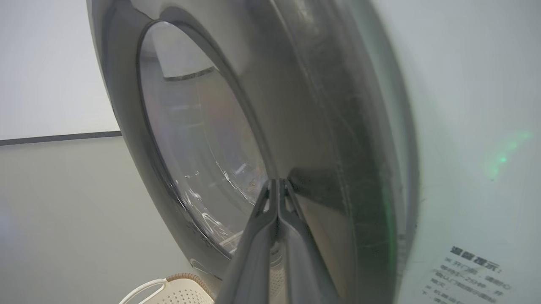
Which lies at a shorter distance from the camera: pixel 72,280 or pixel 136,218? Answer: Pixel 72,280.
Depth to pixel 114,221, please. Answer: Approximately 769 mm.
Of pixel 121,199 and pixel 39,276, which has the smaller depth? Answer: Pixel 39,276.
